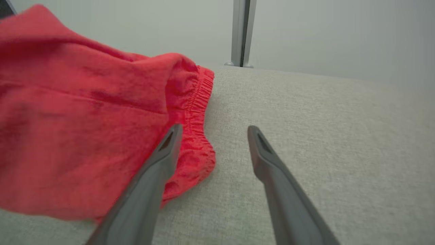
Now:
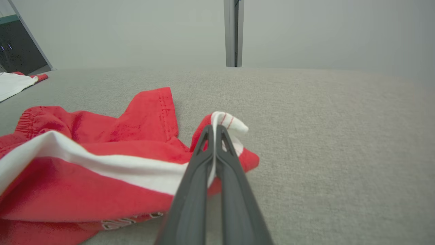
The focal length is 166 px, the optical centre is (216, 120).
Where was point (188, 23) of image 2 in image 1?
[191, 9]
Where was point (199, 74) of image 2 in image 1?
hidden
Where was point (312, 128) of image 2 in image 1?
[351, 174]
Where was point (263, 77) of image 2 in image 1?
[279, 86]
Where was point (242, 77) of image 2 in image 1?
[254, 84]
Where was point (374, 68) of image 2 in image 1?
[394, 77]
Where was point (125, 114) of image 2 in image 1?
moved
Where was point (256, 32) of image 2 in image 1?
[268, 26]
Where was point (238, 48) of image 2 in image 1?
[245, 42]
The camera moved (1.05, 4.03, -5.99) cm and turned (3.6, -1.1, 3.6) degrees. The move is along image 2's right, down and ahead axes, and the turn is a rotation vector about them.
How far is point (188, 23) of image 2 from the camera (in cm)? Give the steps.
Same point in image 1: (191, 9)
Lens distortion: small
Corrected for the turn = (191, 9) rotated by (-3.6, 1.1, -3.6) degrees = (189, 25)
Shift in y = 25 - 23 = 2 px, too small to triangulate
Estimated depth ≈ 60.1 cm
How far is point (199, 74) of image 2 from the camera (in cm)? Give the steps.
Same point in image 1: hidden, so can't triangulate
Estimated depth ≈ 35.4 cm
